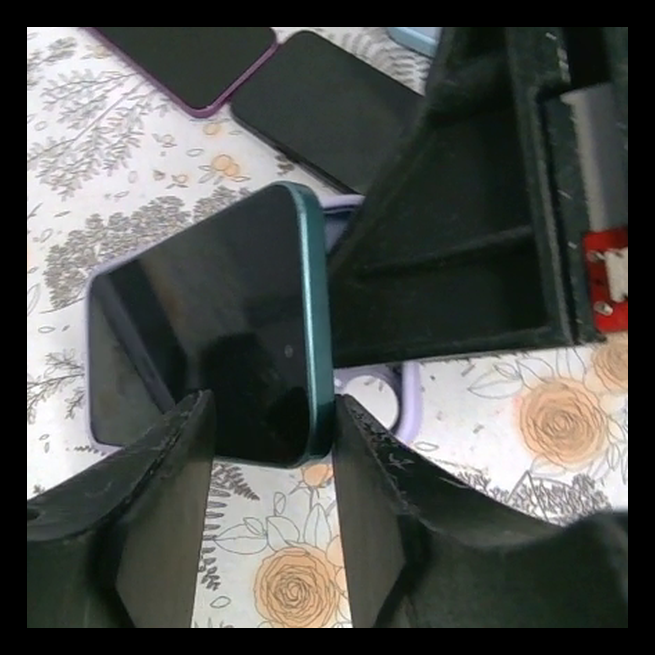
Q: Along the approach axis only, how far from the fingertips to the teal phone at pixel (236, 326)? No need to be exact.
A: 1 inch.
